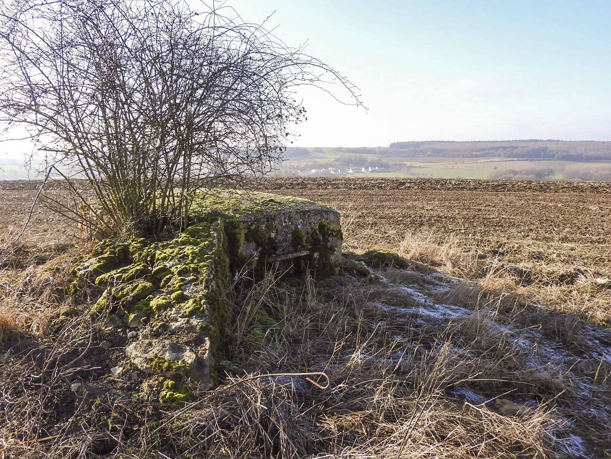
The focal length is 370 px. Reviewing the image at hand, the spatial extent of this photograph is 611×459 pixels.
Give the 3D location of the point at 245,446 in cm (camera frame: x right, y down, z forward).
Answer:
(-31, 113, 191)

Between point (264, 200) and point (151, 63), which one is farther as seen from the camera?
point (264, 200)

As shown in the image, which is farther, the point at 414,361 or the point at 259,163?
the point at 259,163

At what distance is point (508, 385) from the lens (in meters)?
2.74

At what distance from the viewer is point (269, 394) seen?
85.2 inches

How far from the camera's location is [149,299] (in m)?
2.64

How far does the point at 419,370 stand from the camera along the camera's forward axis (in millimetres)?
2666

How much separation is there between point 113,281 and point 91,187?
148 cm

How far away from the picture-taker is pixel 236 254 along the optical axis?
11.6 feet

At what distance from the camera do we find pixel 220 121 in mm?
3441

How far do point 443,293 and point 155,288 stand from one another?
3194 millimetres

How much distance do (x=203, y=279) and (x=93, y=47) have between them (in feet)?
7.11

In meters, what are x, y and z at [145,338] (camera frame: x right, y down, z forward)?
(-1.04, 0.70, 2.37)

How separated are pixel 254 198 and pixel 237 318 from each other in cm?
161

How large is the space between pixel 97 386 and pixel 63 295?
107 centimetres

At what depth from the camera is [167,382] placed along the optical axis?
213cm

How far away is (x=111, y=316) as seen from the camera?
102 inches

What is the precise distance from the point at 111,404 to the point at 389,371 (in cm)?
178

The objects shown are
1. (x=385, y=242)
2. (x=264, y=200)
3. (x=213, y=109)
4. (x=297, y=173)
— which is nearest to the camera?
(x=213, y=109)

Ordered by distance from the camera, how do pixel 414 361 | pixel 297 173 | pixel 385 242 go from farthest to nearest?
pixel 297 173, pixel 385 242, pixel 414 361

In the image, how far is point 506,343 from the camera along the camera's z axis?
326cm

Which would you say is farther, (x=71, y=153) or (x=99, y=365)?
(x=71, y=153)

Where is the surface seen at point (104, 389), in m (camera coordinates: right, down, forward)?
(-1.17, 0.93, 2.13)
